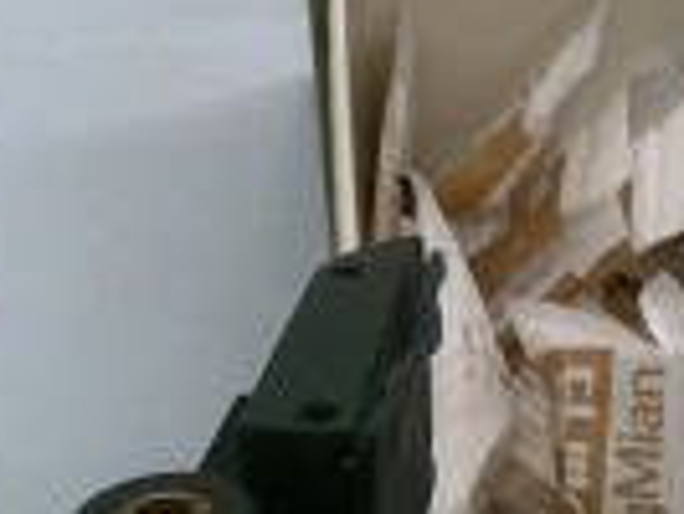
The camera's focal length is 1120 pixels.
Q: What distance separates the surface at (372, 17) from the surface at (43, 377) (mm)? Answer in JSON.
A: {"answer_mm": 124}
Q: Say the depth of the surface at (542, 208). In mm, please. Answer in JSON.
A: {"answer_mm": 188}
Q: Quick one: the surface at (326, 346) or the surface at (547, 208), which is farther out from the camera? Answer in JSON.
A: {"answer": "surface at (547, 208)"}
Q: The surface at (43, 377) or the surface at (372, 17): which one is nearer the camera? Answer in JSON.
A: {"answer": "surface at (372, 17)"}
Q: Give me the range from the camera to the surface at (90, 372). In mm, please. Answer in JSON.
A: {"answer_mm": 271}
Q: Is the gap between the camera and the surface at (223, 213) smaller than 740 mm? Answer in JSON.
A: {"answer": true}
